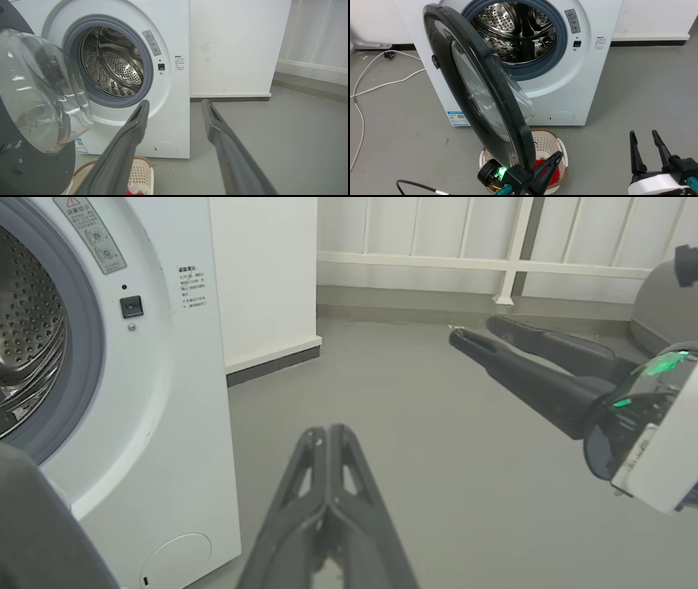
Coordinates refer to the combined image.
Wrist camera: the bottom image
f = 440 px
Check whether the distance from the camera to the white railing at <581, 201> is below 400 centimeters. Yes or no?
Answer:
yes
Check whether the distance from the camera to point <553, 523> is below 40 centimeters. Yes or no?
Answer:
no
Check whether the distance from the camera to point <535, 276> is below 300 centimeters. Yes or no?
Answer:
yes
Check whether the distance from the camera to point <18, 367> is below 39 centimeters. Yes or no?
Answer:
no
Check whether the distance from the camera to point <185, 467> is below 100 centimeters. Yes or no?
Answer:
yes
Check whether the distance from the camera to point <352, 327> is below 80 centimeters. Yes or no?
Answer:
no
